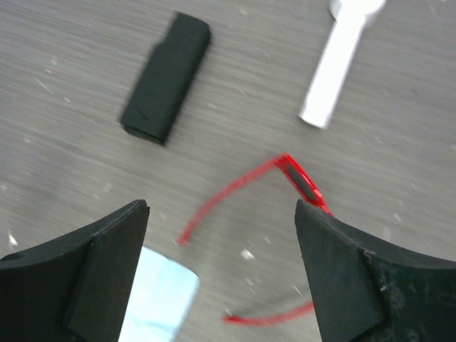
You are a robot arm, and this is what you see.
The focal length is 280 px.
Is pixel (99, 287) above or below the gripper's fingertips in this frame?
below
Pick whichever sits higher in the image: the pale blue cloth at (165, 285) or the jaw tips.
the jaw tips
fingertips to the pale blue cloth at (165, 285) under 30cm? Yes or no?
yes
